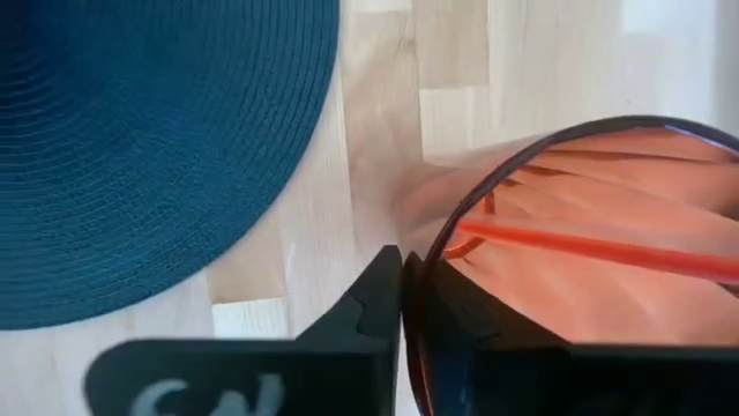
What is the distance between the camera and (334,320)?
0.205ft

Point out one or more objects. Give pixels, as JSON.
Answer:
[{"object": "red cup", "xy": [554, 232]}]

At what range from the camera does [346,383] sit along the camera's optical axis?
0.03 meters

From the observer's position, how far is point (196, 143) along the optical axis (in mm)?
229

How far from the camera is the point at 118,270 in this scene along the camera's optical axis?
0.23 metres

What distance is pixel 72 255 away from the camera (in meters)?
0.22

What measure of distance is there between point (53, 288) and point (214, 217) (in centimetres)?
10.1

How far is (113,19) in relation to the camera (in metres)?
0.22

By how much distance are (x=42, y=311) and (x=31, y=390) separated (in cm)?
4.8

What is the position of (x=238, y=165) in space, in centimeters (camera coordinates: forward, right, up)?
(23.4, -8.1, 2.4)

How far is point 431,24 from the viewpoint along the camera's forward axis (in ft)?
0.83

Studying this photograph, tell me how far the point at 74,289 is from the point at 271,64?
0.18 metres

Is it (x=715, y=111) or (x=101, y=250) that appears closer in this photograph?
(x=101, y=250)

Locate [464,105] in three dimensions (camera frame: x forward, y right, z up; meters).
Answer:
(0.259, 0.067, 0.068)

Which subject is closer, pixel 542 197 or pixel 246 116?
pixel 542 197

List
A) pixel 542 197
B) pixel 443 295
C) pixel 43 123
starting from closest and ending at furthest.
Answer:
pixel 443 295
pixel 542 197
pixel 43 123

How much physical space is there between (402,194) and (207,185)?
12.5 centimetres

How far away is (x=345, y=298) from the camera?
0.07 m
